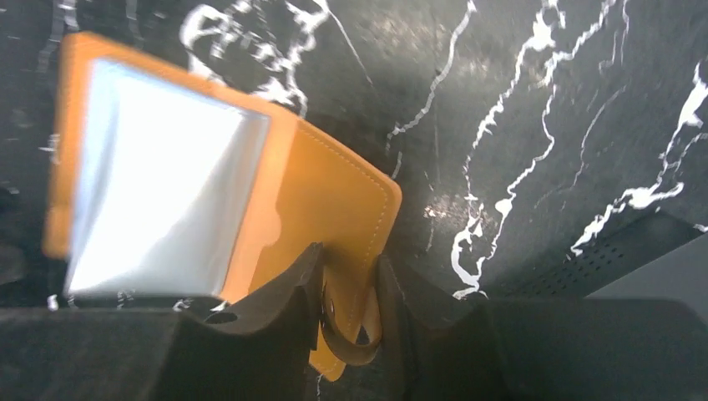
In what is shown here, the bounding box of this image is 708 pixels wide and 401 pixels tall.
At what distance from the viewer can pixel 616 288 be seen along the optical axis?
139 mm

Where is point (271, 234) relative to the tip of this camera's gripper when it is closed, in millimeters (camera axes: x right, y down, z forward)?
(-35, -6, 10)

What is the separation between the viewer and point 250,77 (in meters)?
0.15

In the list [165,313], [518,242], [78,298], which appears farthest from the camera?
[78,298]

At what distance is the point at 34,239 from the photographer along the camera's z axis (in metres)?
0.19

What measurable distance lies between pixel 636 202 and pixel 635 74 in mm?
53

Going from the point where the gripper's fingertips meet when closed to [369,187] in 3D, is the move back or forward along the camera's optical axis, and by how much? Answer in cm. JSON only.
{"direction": "back", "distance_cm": 2.2}

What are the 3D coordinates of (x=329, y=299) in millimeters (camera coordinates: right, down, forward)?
(-10, 37, 140)

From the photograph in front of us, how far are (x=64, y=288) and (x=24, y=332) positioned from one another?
218mm

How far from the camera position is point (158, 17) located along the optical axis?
5.88 inches

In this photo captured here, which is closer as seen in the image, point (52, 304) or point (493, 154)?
point (493, 154)

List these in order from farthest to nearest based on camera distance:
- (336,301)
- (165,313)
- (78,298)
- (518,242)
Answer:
(78,298) → (518,242) → (336,301) → (165,313)

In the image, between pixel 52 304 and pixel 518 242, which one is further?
pixel 52 304

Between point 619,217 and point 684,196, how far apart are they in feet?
0.08

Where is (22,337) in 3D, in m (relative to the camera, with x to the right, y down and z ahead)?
(-0.030, 0.012, 0.032)

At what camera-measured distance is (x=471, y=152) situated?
0.15 metres

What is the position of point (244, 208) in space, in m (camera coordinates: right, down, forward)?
(-0.050, 0.002, 0.163)

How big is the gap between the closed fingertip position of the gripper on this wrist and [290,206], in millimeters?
31

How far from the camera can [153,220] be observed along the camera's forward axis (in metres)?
0.16

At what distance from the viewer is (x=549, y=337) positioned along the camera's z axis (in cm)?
3.2

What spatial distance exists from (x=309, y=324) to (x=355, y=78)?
99 millimetres

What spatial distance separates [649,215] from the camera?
153 millimetres

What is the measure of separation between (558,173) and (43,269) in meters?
0.27

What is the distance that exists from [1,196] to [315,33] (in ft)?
0.60

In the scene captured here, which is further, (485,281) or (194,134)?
(485,281)

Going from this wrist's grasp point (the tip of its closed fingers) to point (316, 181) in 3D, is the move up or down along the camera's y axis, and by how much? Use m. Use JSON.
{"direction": "up", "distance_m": 0.028}

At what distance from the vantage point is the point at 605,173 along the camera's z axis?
15.0 centimetres
